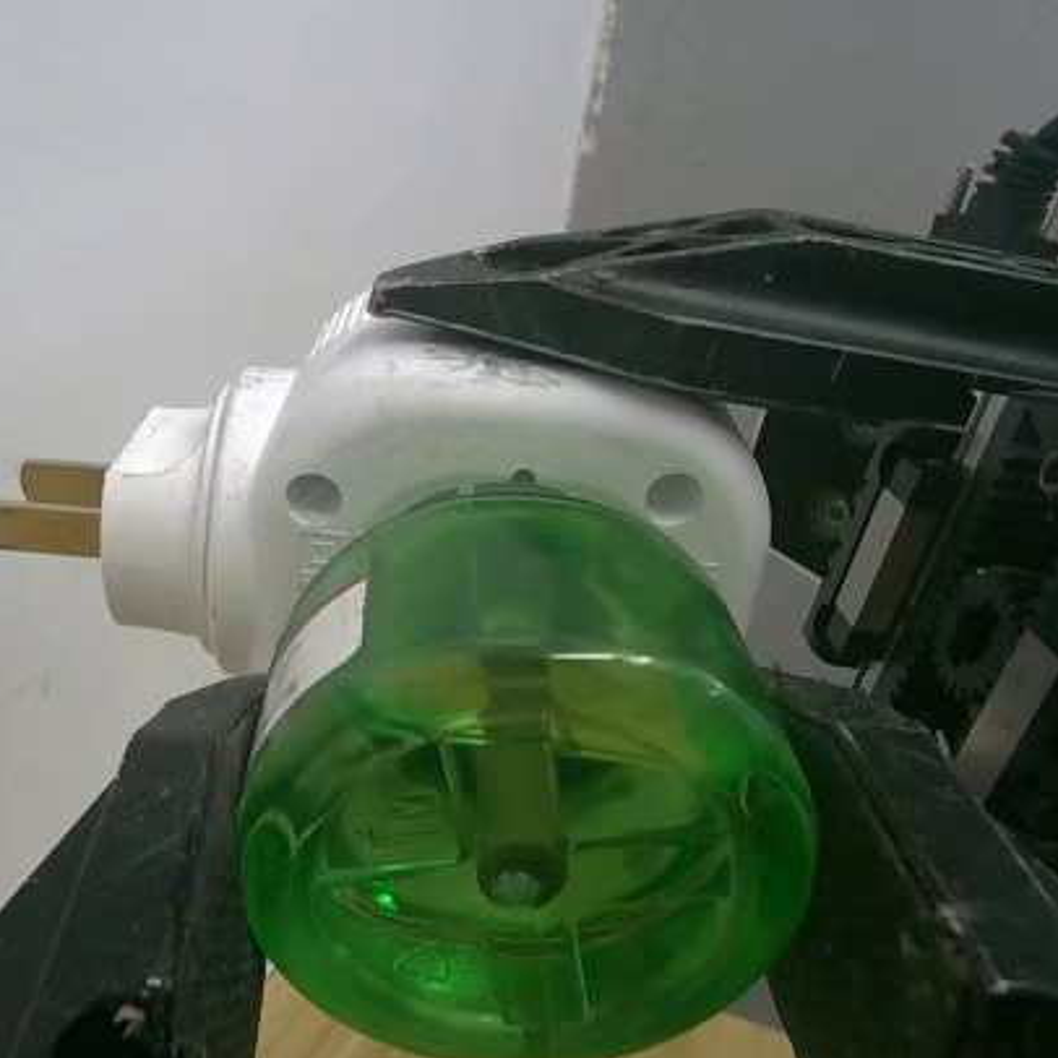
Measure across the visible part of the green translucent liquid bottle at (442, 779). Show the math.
Physical span ≈ 3.7 cm
Edges: (248, 779), (801, 779)
Span in the image = 801 − 248 = 553 px
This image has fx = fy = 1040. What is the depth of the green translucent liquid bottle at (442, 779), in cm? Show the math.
Distance from the camera = focal length × physical span ÷ span in the image = 1040 × 3.7 ÷ 553 = 7.0 cm
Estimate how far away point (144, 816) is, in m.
0.071
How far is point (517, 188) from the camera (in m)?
0.578
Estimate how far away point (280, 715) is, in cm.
7.2
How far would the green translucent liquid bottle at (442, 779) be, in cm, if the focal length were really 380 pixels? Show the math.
Distance from the camera = focal length × physical span ÷ span in the image = 380 × 3.7 ÷ 553 = 2.5 cm
